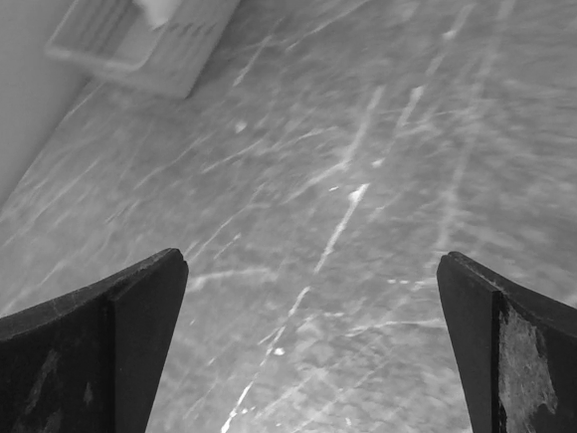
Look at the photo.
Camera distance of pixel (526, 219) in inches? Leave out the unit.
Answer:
13
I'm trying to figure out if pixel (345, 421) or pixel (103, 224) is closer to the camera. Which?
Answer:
pixel (345, 421)
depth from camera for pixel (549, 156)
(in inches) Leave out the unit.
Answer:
14
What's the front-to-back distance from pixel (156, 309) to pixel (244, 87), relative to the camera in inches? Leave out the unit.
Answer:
16
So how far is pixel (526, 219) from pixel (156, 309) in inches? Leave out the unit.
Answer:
12
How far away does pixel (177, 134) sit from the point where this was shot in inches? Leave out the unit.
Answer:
22
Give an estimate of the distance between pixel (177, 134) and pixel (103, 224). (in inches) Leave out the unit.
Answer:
6
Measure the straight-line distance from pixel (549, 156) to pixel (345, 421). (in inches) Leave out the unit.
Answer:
11
